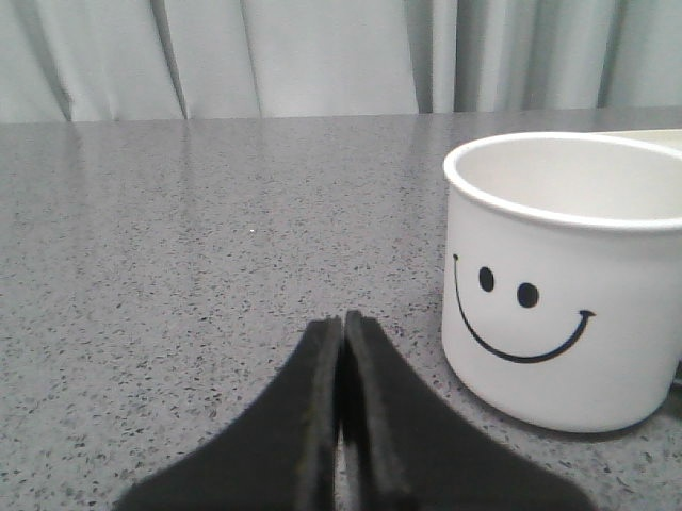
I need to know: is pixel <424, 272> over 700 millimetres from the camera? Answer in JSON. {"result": false}
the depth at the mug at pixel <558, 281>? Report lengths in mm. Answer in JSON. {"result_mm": 155}
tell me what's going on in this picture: a white cup with a smiley face drawn on it sits on the right side of a speckled grey surface. there's a pale, pleated-looking backdrop behind, and a dark gripper pokes in from the bottom. most of the surface on the left is empty.
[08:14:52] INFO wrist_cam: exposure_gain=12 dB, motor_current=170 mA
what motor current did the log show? the log showed a motor current of 170 mA.
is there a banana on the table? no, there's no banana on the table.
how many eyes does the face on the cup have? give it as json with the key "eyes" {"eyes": 2}
